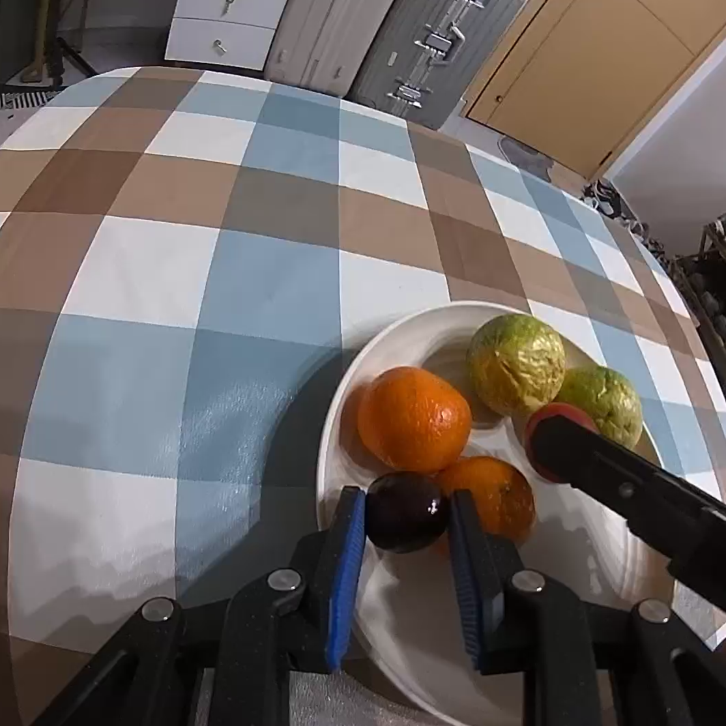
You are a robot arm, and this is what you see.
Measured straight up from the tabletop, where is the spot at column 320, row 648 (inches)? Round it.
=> 3 inches
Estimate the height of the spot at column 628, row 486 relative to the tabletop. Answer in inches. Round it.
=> 3 inches
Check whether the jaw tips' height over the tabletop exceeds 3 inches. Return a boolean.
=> false
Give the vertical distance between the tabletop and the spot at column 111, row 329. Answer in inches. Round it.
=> 0 inches
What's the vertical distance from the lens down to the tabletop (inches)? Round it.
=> 6 inches
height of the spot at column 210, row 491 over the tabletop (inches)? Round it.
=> 0 inches
